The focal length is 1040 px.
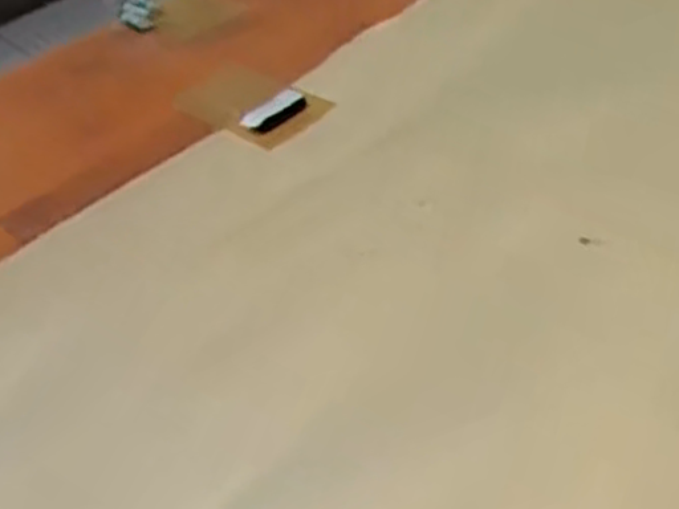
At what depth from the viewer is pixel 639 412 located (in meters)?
0.366

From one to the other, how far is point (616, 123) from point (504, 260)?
0.343 feet

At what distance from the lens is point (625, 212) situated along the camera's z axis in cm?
44.8

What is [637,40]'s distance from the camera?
543 millimetres

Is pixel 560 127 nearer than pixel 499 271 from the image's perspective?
No

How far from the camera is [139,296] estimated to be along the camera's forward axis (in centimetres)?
44.0

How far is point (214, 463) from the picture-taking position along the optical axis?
0.378 m

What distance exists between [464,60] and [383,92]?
4.8 cm

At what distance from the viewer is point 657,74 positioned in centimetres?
51.9

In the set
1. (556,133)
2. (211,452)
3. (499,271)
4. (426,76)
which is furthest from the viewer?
(426,76)

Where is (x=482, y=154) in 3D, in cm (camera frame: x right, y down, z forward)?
(6.7, -4.7, 48.8)

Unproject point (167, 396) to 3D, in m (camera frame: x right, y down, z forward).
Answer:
(-0.068, 0.057, 0.417)

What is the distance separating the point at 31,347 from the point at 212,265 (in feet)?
0.271

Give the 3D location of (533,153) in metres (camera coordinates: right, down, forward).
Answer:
(0.091, -0.048, 0.483)

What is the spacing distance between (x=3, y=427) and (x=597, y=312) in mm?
240

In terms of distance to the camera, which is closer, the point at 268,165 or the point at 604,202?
the point at 604,202

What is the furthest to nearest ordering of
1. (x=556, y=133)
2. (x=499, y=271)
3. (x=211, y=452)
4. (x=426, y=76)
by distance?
1. (x=426, y=76)
2. (x=556, y=133)
3. (x=499, y=271)
4. (x=211, y=452)

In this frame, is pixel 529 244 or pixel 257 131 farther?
pixel 257 131

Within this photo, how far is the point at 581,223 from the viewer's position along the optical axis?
44.6cm

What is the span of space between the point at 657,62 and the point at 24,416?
34.8 centimetres

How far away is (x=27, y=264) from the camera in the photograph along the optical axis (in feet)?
1.523

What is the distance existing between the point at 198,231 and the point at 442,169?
11.7cm

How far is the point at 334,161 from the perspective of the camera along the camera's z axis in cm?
50.5
